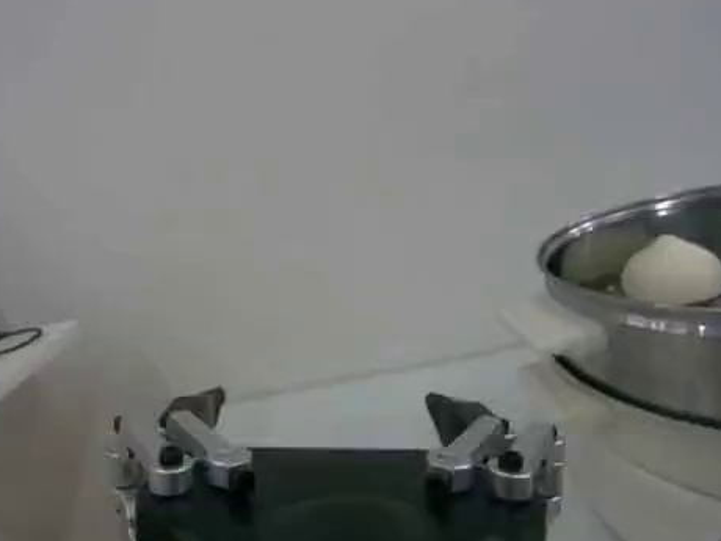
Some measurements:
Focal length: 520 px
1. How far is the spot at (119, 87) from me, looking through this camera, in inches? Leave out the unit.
26.4
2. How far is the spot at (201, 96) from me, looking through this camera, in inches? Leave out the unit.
26.4
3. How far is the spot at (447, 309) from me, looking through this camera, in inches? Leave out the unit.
29.4
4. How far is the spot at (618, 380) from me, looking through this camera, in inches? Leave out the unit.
14.0
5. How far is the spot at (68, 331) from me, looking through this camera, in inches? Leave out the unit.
24.6
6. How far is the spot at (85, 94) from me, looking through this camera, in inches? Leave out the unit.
26.5
